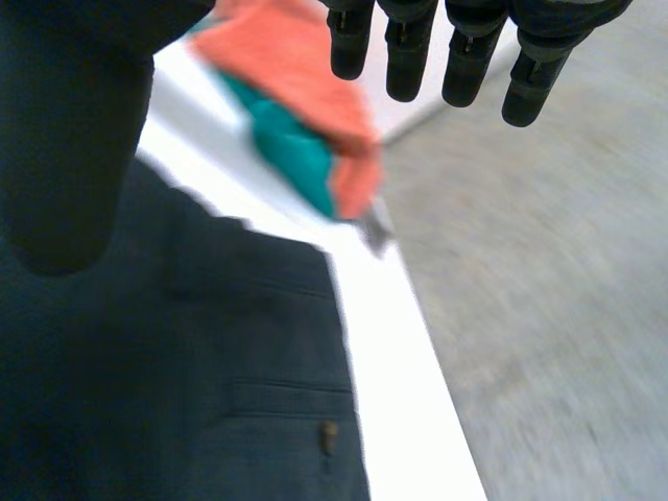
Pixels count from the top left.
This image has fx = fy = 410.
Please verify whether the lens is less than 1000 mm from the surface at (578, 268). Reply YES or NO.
YES
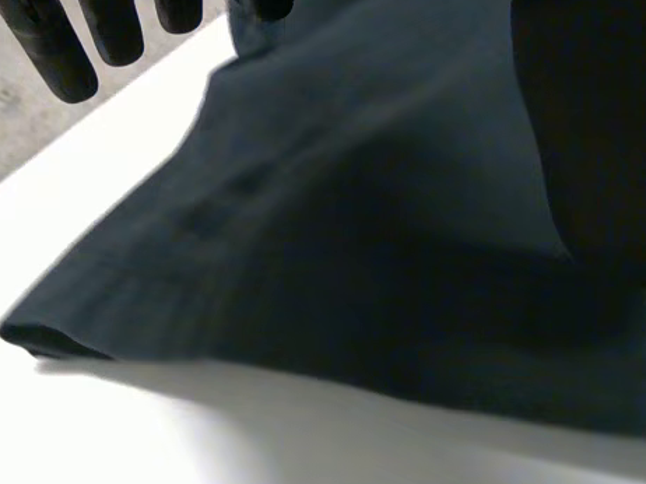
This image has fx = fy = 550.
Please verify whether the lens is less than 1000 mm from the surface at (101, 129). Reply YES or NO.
YES
